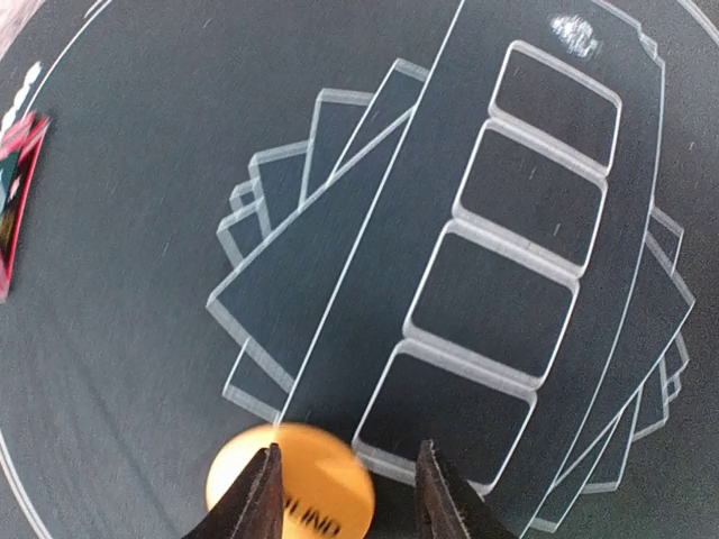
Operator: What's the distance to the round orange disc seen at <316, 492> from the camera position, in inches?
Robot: Measured from the camera, the round orange disc seen at <316, 492> is 3.6 in away.
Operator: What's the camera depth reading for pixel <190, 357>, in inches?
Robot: The distance between the lens and pixel <190, 357> is 4.0 in.
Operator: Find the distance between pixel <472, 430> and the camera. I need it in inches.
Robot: The camera sees pixel <472, 430> at a depth of 3.9 in.
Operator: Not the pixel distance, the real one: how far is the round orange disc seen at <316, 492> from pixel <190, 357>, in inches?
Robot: As the crow flies, the round orange disc seen at <316, 492> to pixel <190, 357> is 2.0 in.
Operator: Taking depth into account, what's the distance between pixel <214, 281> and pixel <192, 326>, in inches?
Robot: Pixel <192, 326> lies at a distance from pixel <214, 281> of about 0.6 in.
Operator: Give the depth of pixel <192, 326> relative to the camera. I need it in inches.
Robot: The depth of pixel <192, 326> is 4.1 in.
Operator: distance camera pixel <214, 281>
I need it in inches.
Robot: From the look of it, pixel <214, 281> is 4.1 in from the camera.
